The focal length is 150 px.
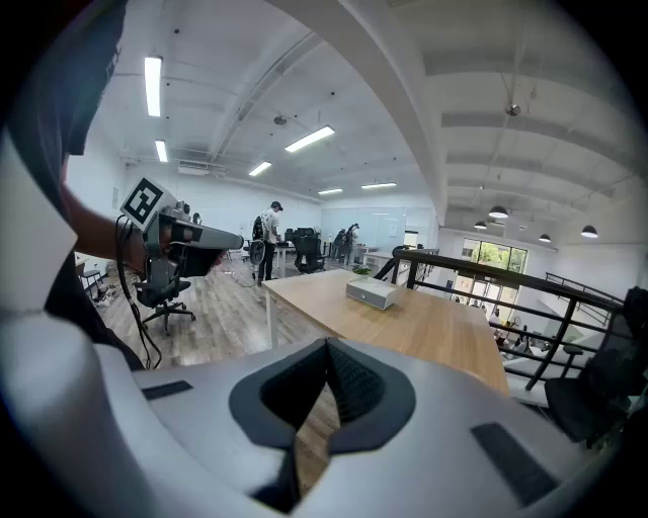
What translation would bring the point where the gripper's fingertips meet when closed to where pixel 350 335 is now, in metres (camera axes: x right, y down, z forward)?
(0.096, 0.211, 0.404)

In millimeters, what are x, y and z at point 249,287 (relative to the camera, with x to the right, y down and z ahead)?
(-1485, 518, 2777)

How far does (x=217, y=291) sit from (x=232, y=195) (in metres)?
4.08

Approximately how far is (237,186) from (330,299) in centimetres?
601.4

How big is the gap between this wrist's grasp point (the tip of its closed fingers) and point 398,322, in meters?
0.63

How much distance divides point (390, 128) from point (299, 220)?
15.694ft

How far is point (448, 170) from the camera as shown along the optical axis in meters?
3.63

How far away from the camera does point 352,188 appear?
6.28m

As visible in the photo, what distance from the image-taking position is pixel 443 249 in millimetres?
5762

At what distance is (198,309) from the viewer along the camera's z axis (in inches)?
69.04

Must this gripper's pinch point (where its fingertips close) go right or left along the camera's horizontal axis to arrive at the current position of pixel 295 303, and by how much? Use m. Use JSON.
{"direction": "left", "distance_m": 0.141}

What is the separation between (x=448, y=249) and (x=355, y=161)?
5313 mm

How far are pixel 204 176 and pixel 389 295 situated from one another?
6.43 m

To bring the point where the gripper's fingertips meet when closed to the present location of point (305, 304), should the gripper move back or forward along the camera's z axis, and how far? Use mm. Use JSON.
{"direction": "forward", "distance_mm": 615}

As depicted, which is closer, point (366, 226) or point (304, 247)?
point (304, 247)

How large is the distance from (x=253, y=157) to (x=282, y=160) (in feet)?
3.37

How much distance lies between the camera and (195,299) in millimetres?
1975

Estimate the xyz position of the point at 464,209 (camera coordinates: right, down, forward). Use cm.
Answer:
(595.6, -221.8, 507.1)

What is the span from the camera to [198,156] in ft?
11.35

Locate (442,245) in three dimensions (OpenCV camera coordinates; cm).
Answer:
(517.4, -70.8, 578.5)

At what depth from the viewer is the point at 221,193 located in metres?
4.54

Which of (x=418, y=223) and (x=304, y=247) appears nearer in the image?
(x=304, y=247)

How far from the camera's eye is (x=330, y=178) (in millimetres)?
6221

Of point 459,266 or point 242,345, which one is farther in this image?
point 242,345

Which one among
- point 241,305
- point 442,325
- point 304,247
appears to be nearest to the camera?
point 442,325

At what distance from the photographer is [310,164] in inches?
198.41

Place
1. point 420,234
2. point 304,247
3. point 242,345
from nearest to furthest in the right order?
point 242,345
point 304,247
point 420,234
